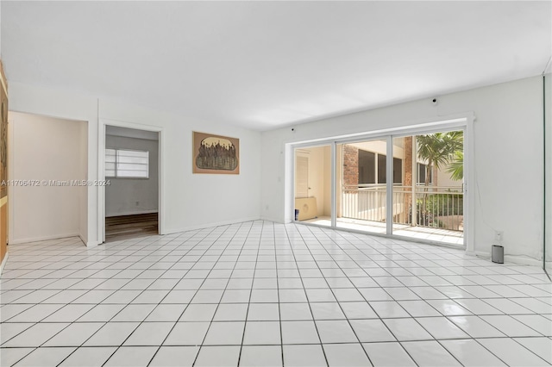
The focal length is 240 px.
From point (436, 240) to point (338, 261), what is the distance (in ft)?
7.46

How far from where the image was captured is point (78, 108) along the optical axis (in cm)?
409

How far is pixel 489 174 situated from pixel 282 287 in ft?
11.5

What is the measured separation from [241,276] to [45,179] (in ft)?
14.8

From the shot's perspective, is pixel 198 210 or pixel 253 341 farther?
pixel 198 210

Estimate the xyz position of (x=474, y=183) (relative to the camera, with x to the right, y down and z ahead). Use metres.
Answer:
(3.06, -0.01, 3.74)

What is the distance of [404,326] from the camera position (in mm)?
1891

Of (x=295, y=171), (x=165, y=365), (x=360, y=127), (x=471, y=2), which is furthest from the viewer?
(x=295, y=171)

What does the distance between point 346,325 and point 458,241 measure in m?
3.89

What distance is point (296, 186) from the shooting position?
704 cm

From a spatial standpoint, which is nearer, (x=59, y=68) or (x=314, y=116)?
(x=59, y=68)

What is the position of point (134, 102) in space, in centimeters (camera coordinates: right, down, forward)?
(-266, -151, 455)

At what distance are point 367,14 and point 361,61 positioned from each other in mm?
854

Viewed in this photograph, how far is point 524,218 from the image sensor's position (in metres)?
3.36

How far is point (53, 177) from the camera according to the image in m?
4.72

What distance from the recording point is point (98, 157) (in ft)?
14.0

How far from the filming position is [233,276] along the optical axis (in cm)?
288

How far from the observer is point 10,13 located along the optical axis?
6.88 feet

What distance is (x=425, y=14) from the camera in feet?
6.88

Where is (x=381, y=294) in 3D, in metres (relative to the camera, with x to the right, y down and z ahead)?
(1.05, 1.10, 2.42)

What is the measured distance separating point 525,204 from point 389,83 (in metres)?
2.51

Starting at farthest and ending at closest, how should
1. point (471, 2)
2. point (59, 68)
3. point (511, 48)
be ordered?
point (59, 68)
point (511, 48)
point (471, 2)

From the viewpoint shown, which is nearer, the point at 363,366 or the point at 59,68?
the point at 363,366
